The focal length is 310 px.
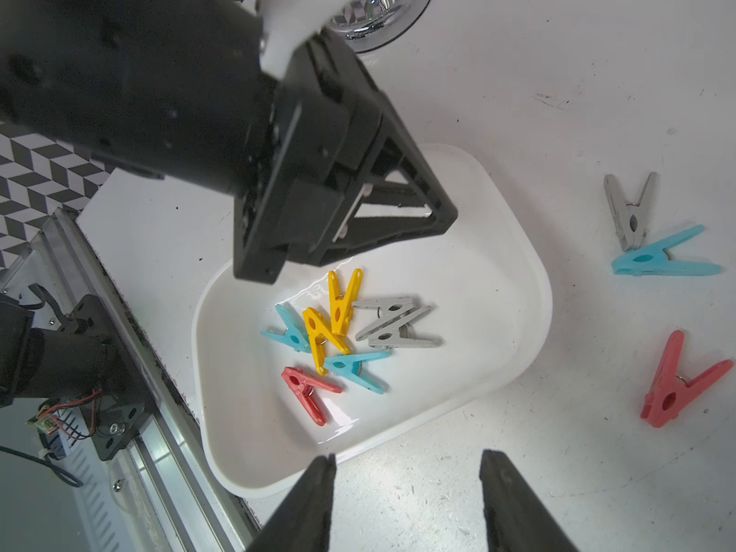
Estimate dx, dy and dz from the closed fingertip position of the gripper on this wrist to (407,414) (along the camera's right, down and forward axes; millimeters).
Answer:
(22, 43, 134)

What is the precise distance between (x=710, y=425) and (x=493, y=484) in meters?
0.19

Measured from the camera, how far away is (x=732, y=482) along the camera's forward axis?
15.8cm

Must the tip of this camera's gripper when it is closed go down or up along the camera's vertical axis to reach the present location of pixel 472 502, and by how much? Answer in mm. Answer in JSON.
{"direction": "down", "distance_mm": 86}

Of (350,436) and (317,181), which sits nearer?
(317,181)

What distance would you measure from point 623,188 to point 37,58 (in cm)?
30.3

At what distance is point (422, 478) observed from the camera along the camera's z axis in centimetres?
21.2

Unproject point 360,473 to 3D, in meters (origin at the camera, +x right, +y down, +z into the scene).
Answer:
(-0.005, 0.137, 0.227)

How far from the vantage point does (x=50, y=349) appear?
30.1 centimetres

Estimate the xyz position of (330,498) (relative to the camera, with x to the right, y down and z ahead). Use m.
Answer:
(-0.010, 0.059, 0.086)

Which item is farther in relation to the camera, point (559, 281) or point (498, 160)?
point (498, 160)

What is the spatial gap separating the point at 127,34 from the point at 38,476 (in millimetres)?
487

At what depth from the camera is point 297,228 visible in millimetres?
105

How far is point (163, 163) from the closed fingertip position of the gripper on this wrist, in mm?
110

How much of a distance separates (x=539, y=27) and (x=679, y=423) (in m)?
0.32

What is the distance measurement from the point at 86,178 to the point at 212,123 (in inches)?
22.57

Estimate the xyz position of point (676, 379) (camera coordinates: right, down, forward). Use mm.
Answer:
(183, 57, 174)

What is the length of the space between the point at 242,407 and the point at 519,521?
0.741ft

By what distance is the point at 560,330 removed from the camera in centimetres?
20.8

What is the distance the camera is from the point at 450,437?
21.3cm

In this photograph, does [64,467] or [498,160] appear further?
[64,467]

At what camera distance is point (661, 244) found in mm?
200

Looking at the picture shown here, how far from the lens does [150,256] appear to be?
0.38 m

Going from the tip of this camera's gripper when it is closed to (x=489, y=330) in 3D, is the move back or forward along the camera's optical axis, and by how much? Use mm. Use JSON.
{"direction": "forward", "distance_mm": 130}

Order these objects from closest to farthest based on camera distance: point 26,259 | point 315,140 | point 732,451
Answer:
point 315,140, point 732,451, point 26,259

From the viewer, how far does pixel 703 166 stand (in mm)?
210

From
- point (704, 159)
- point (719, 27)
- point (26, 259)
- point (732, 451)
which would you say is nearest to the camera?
point (732, 451)
